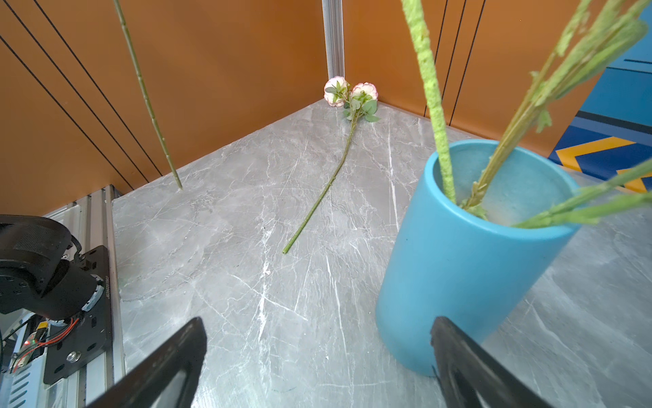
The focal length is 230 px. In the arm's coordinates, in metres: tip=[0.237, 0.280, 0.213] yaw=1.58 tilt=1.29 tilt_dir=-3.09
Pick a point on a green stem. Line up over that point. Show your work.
Green stem: at (431, 85)
Going straight down, the gripper lands at: (341, 405)
Offset right in the picture ≈ 0.067 m
Offset up in the picture ≈ 0.086 m
Picture right, in the arm's axes = (cos(yaw), sin(yaw)) = (cos(1.58), sin(1.58)) = (-0.009, 1.000)
Picture up, in the arm's axes = (-sin(yaw), cos(yaw)) = (-1.000, -0.009)
Move = offset right * picture right + offset up * picture up = 0.067 * (-0.009, 1.000) + 0.086 * (-1.000, -0.009) = (-0.087, 0.066) m
Target = tip + move = (0.237, 0.280) + (-0.087, 0.066) = (0.150, 0.346) m
Length of the move = sqrt((-0.087)^2 + 0.066^2) = 0.109 m
Already lined up (within 0.02 m)? 0.109 >= 0.02, so no
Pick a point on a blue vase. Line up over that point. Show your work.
Blue vase: at (465, 267)
Going straight down, the gripper lands at: (341, 405)
Offset right in the picture ≈ 0.077 m
Offset up in the picture ≈ 0.028 m
Picture right, in the arm's axes = (cos(yaw), sin(yaw)) = (cos(1.58), sin(1.58)) = (-0.009, 1.000)
Picture up, in the arm's axes = (-sin(yaw), cos(yaw)) = (-1.000, -0.009)
Move = offset right * picture right + offset up * picture up = 0.077 * (-0.009, 1.000) + 0.028 * (-1.000, -0.009) = (-0.029, 0.077) m
Target = tip + move = (0.237, 0.280) + (-0.029, 0.077) = (0.208, 0.357) m
Length of the move = sqrt((-0.029)^2 + 0.077^2) = 0.082 m
Already lined up (within 0.02 m)? 0.082 >= 0.02, so no
